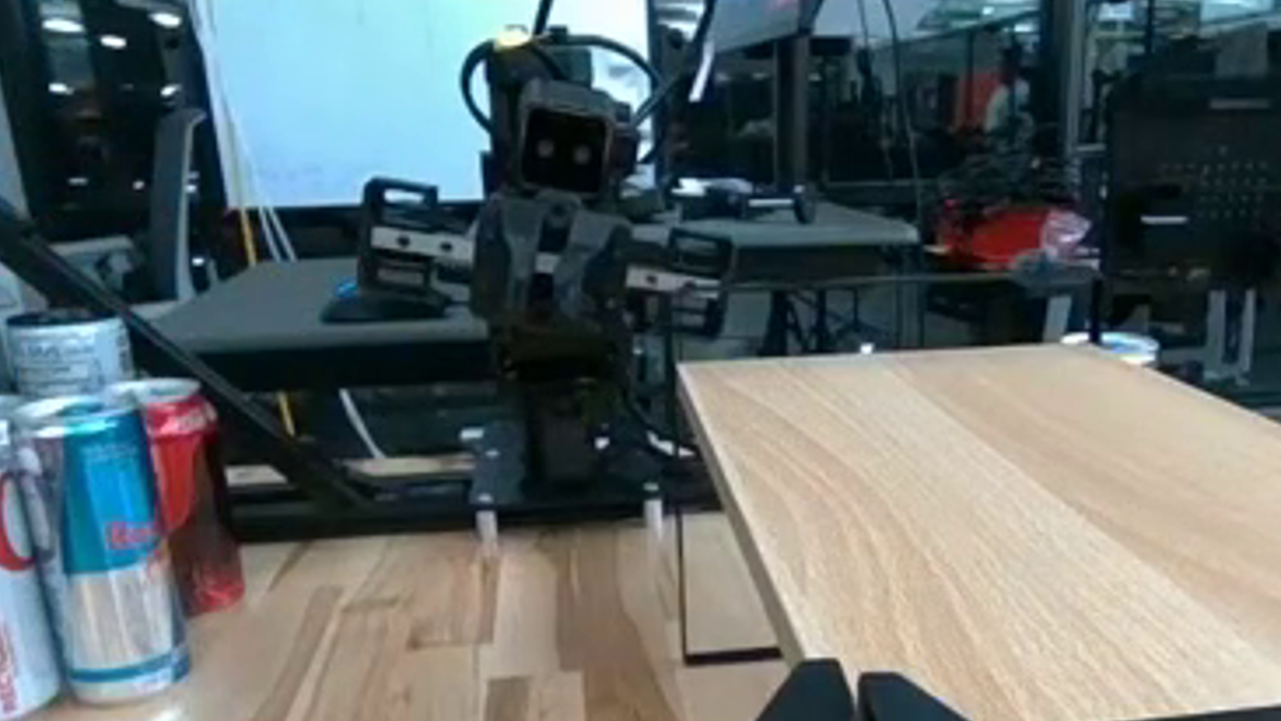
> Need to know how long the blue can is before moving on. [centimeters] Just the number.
14.0
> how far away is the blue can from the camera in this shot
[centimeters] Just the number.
49.3
